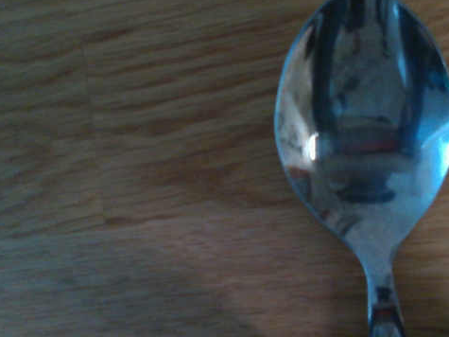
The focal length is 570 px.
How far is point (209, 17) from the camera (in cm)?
15.0
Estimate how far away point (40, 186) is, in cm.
15.0
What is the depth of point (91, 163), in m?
0.15
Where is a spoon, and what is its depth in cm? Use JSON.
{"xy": [366, 100], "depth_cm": 12.4}
